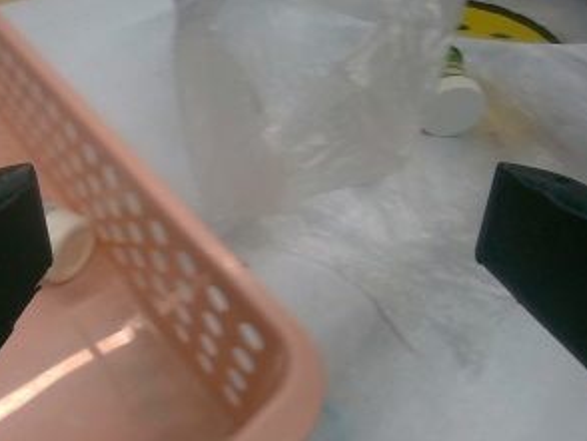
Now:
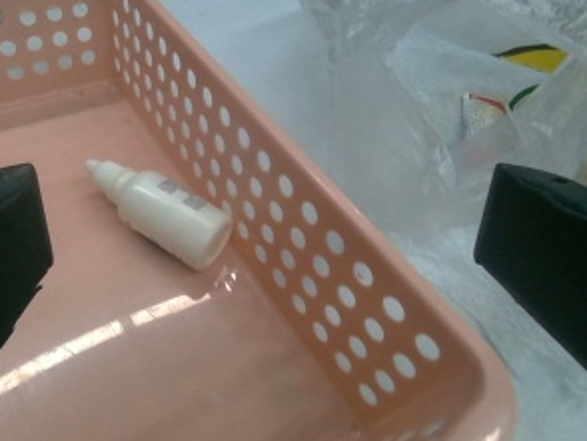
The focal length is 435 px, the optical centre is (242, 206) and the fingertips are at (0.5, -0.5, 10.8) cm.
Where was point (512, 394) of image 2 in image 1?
[321, 371]
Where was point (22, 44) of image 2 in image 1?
out of view
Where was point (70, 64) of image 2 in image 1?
out of view
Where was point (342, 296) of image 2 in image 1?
[182, 291]
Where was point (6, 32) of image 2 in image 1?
out of view
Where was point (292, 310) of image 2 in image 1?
[155, 311]
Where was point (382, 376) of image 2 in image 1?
[233, 373]
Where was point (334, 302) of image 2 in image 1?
[179, 298]
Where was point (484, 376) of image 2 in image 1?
[290, 359]
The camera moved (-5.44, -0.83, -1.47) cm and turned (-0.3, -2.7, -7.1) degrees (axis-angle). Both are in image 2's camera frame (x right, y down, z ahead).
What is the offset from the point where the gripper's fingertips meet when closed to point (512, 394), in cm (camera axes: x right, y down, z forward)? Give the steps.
In image 1: (321, 371)
Lens distortion: small
Corrected for the turn = (321, 371) rotated by (0.3, 2.7, 7.1) degrees = (321, 380)
Shift in x = 321 - 512 = -191 px
Pixels from centre = 321 - 242 = 79 px
Depth = (focal length · move right - pixels from centre · move ahead) / shift = (435 · (-5.44) - 79 · (-1.47)) / (-191) = (-2366.4 - (-116.13)) / (-191) = -2250.27 / (-191) = 11.8 cm
Right of the camera = (x - centre x) · depth / focal length = (512 - 242) · 11.8 / 435 = 7.3 cm
Down from the camera = (y - centre y) · depth / focal length = (394 - 206) · 11.8 / 435 = 5.1 cm
Offset = (right, down, depth) - fingertips = (7.3, 5.1, 11.8) - (0.5, -0.5, 10.8) = (6.8, 5.6, 1.0) cm
If I closed now, would that point be between the fingertips? no
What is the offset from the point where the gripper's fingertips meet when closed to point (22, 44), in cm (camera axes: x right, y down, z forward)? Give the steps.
In image 1: out of view, so can't triangulate
Estimated depth ≈ 25.0 cm
Right of the camera = (x - centre x) · depth / focal length = (22 - 242) · 25.0 / 435 = -12.6 cm
Down from the camera = (y - centre y) · depth / focal length = (44 - 206) · 25.0 / 435 = -9.3 cm
Offset = (right, down, depth) - fingertips = (-12.6, -9.3, 25.0) - (0.5, -0.5, 10.8) = (-13.1, -8.8, 14.2) cm
If I closed now, would that point be between the fingertips? no
